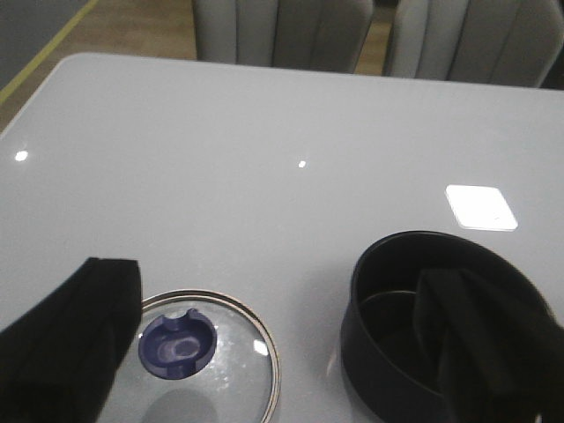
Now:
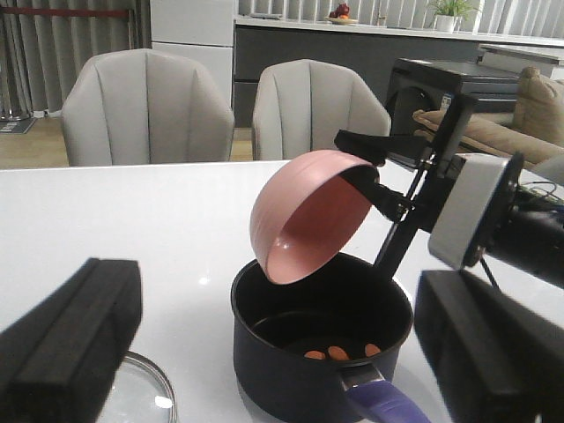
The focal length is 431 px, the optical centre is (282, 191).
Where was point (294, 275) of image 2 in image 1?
hidden
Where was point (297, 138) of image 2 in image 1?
[441, 41]
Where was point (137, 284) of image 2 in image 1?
on the gripper
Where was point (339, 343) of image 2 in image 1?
hidden
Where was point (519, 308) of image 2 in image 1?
on the gripper
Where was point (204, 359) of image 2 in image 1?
[317, 327]
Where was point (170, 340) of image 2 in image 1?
[285, 296]
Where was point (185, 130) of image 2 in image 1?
[315, 20]
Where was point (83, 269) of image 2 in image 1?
on the gripper
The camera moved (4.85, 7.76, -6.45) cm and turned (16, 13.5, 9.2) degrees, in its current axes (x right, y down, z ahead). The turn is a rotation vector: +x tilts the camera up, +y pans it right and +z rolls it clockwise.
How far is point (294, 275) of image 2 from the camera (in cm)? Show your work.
Same point in image 1: hidden, so can't triangulate
Depth by eye ≈ 40.3 cm
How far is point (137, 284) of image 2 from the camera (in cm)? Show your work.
Same point in image 1: it moves with the camera, so can't triangulate
Depth by eye ≈ 10.1 cm
